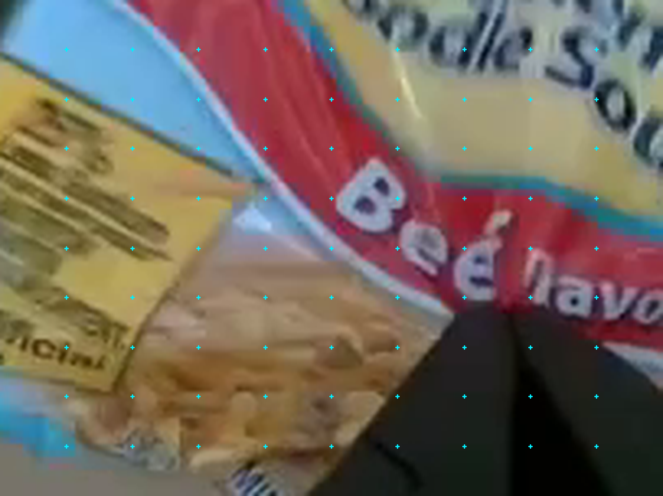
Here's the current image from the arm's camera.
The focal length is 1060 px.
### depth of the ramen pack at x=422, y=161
117 millimetres

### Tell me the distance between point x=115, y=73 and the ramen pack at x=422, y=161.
35 millimetres

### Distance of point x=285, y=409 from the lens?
120 millimetres

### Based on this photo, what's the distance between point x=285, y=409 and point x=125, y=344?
19 millimetres

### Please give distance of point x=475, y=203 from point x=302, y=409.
30 millimetres

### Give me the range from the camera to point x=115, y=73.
117 millimetres

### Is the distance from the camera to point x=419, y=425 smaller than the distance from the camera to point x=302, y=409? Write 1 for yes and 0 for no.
1

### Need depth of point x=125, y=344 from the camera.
119 millimetres

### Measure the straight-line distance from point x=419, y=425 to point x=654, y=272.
51 millimetres

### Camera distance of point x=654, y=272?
117 millimetres

